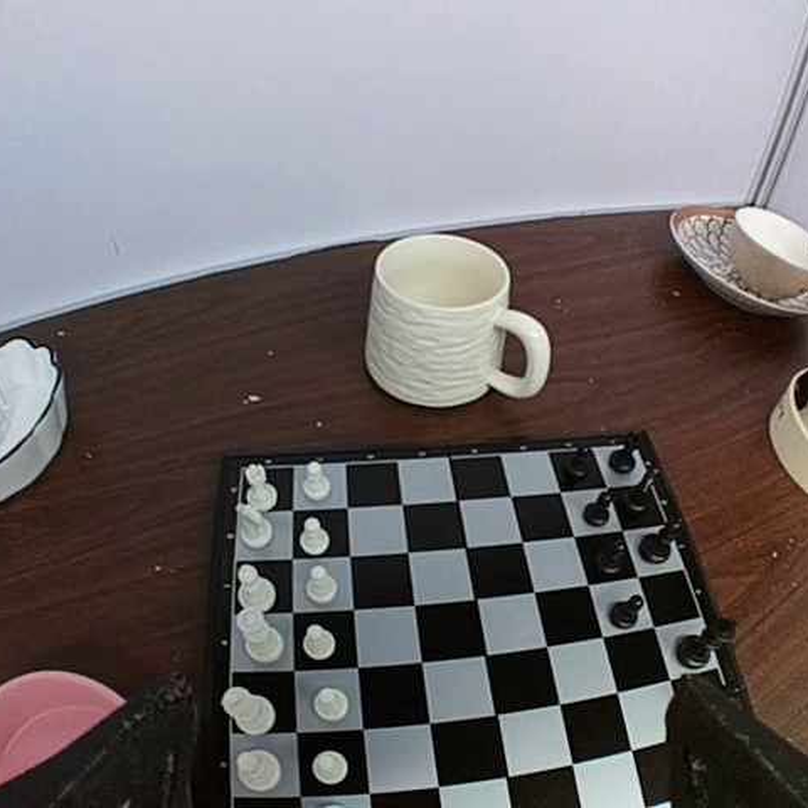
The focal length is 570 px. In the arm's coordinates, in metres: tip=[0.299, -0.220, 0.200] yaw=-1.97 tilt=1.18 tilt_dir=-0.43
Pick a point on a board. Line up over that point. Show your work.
Board: pixel (489, 677)
Where the gripper would land: (406, 798)
Gap right in the picture: about 0.039 m
Gap up in the picture: about 0.061 m
Picture right, in the arm's axes = (cos(yaw), sin(yaw)) = (cos(-1.97), sin(-1.97)) = (-0.389, -0.921)
Picture up, in the arm's axes = (-sin(yaw), cos(yaw)) = (0.921, -0.389)
Move = gap right * picture right + gap up * picture up = 0.039 * (-0.389, -0.921) + 0.061 * (0.921, -0.389) = (0.041, -0.060) m
Goal = tip + move = (0.299, -0.220) + (0.041, -0.060) = (0.340, -0.280) m
Length of the move = sqrt(0.041^2 + (-0.060)^2) = 0.073 m
Lined up already (within 0.02 m)? 0.073 >= 0.02, so no
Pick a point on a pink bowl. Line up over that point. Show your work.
Pink bowl: pixel (39, 711)
Where the gripper would land: (406, 798)
Gap right in the picture: about -0.193 m
Gap up in the picture: about 0.015 m
Picture right, in the arm's axes = (cos(yaw), sin(yaw)) = (cos(-1.97), sin(-1.97)) = (-0.389, -0.921)
Picture up, in the arm's axes = (-sin(yaw), cos(yaw)) = (0.921, -0.389)
Move = gap right * picture right + gap up * picture up = -0.193 * (-0.389, -0.921) + 0.015 * (0.921, -0.389) = (0.089, 0.172) m
Goal = tip + move = (0.299, -0.220) + (0.089, 0.172) = (0.388, -0.048) m
Length of the move = sqrt(0.089^2 + 0.172^2) = 0.194 m
Lined up already (within 0.02 m)? 0.194 >= 0.02, so no
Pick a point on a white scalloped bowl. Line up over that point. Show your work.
White scalloped bowl: pixel (29, 374)
Where the gripper would land: (406, 798)
Gap right in the picture: about -0.298 m
Gap up in the picture: about 0.246 m
Picture right, in the arm's axes = (cos(yaw), sin(yaw)) = (cos(-1.97), sin(-1.97)) = (-0.389, -0.921)
Picture up, in the arm's axes = (-sin(yaw), cos(yaw)) = (0.921, -0.389)
Move = gap right * picture right + gap up * picture up = -0.298 * (-0.389, -0.921) + 0.246 * (0.921, -0.389) = (0.342, 0.179) m
Goal = tip + move = (0.299, -0.220) + (0.342, 0.179) = (0.641, -0.041) m
Length of the move = sqrt(0.342^2 + 0.179^2) = 0.386 m
Lined up already (within 0.02 m)? 0.386 >= 0.02, so no
